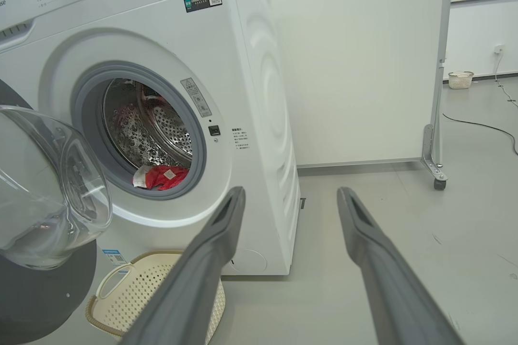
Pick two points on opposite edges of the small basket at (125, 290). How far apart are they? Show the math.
True span: about 22.2 cm
Edge pixels: (98, 328), (153, 252)
Apparent span = sqrt((153 - 98)^2 + (328 - 252)^2) = 94 px
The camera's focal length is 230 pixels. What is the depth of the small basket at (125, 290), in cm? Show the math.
Depth = focal length * true span / apparent span = 230 * 22.2 / 94 = 54.3 cm
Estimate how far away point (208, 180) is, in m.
0.553
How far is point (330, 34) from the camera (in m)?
0.810
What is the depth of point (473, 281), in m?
0.544
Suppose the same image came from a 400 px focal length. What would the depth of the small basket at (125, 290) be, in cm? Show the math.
Depth = focal length * true span / apparent span = 400 * 22.2 / 94 = 94.5 cm
